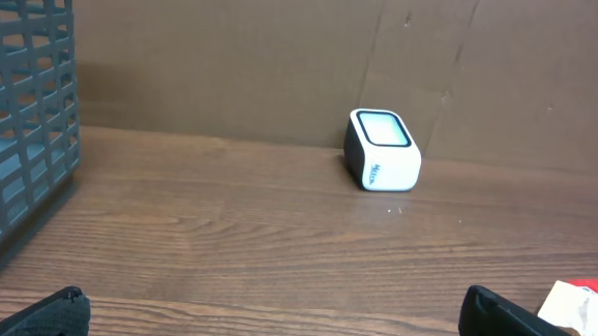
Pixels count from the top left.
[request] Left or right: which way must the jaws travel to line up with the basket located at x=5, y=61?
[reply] left
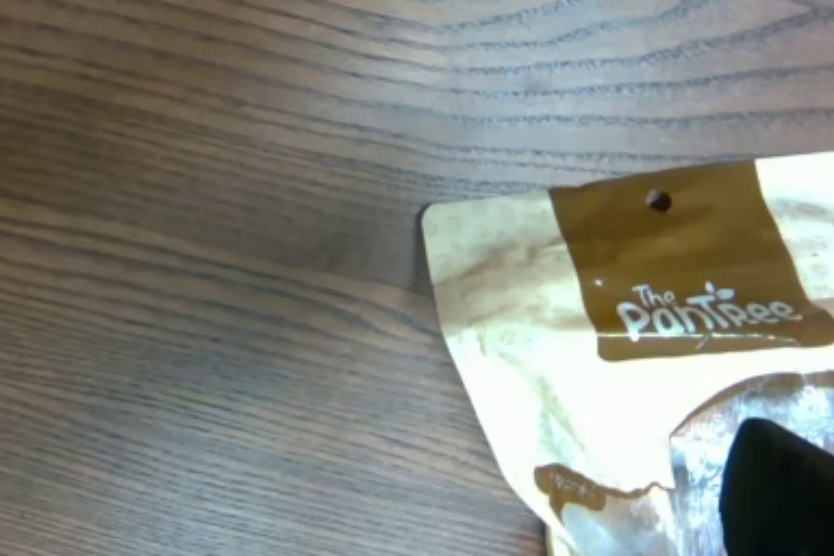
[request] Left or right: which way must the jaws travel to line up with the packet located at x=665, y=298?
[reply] right
